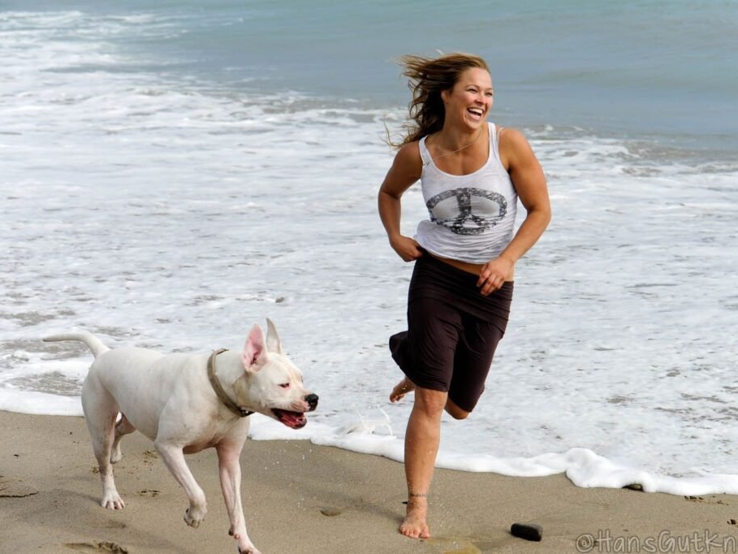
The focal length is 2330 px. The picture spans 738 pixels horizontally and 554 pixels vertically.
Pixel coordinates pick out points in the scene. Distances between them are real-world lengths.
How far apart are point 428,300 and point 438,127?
2.62 feet

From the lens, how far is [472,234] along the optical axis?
9351 millimetres

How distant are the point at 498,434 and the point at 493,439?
16 centimetres

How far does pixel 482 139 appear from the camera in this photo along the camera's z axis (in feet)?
30.3

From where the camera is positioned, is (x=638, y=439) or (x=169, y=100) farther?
(x=169, y=100)

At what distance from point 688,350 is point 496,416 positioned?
2.29 meters

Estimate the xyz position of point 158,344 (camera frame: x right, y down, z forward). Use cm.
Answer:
(-128, 41, 1418)

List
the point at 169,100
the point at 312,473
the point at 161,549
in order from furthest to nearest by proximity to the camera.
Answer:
1. the point at 169,100
2. the point at 312,473
3. the point at 161,549

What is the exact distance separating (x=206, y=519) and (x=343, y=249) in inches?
388

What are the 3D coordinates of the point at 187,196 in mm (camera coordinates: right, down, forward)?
(-1842, -814, 23661)

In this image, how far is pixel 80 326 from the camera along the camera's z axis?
48.8 feet

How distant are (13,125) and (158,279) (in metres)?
16.7

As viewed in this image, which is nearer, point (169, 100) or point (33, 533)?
point (33, 533)

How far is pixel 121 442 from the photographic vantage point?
11.1m

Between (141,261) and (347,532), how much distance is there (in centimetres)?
936

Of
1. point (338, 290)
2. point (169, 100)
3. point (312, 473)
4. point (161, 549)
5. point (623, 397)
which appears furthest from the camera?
point (169, 100)

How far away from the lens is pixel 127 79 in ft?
151

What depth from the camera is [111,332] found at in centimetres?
1462

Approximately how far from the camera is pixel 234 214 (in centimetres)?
2202

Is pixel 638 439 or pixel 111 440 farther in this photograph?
pixel 638 439

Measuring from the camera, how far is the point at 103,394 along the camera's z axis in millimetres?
9190

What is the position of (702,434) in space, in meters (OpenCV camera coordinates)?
(1.63, 0.77, 11.36)

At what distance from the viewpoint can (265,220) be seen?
2150 centimetres
